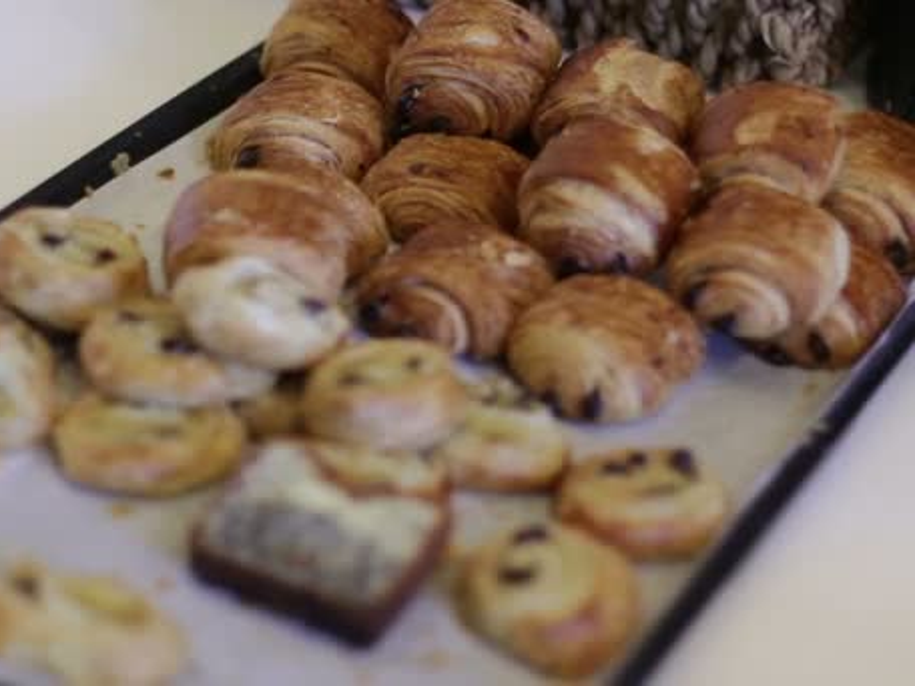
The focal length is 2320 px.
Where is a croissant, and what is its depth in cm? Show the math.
Pixel: (454, 287)
Edge pixels: (358, 301), (550, 275)
Span in the image = √((550 - 358)² + (301 - 275)²) = 194 px
Physical span ≈ 6.9 cm
Depth = focal length × physical span / span in the image = 2320 × 6.9 / 194 = 82.5 cm
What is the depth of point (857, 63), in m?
1.06
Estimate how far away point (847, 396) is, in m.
0.82
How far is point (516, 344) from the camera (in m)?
0.81
